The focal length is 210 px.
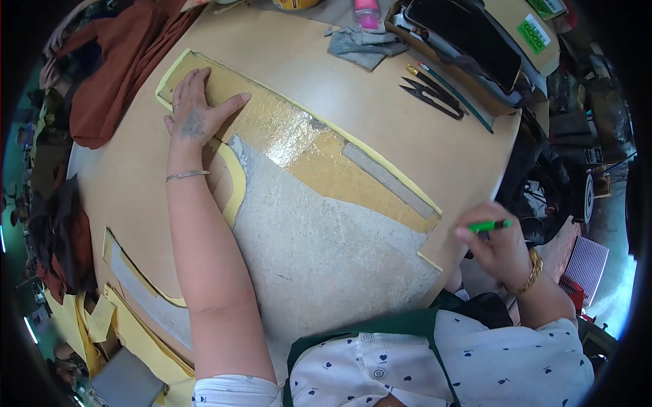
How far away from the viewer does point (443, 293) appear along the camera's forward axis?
1.135 feet

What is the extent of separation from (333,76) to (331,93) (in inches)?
0.99

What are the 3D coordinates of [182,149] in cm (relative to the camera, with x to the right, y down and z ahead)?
(-15.4, -6.3, 18.4)

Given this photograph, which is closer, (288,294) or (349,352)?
(349,352)

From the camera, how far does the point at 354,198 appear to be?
9.67 inches

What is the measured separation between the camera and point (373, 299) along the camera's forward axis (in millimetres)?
260

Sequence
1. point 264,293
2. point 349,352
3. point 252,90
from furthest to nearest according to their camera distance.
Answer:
point 264,293, point 252,90, point 349,352

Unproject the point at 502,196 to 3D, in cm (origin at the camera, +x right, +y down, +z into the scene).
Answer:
(29.5, -1.9, 25.0)

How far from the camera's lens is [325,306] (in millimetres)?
260

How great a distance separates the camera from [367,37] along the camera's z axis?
0.656ft

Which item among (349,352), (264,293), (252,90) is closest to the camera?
(349,352)

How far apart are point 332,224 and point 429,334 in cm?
16.8

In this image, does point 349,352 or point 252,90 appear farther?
point 252,90

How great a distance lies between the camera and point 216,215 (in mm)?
216

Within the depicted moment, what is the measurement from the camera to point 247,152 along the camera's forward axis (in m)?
0.24

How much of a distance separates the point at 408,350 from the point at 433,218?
16.5cm

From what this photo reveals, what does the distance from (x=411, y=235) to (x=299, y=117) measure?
0.20 meters

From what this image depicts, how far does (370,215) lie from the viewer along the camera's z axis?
247mm

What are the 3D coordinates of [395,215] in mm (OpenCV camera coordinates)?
(88, 9, 246)

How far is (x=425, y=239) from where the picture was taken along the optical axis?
0.814 ft

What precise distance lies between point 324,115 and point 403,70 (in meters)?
0.13

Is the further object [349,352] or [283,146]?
[283,146]

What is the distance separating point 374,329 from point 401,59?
0.35 meters
